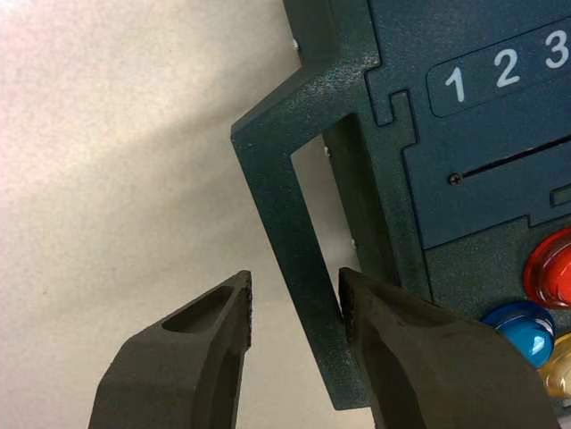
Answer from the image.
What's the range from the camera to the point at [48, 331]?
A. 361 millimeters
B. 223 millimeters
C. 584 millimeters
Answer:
B.
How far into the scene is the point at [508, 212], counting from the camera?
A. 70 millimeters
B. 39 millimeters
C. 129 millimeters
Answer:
C.
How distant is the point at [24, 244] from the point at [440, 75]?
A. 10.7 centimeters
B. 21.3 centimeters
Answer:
B.
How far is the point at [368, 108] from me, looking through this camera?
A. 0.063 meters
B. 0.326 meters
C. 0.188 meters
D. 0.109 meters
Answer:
D.
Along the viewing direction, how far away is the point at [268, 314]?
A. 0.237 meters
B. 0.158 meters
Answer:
A.
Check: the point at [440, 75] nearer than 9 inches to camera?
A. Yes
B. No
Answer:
A.
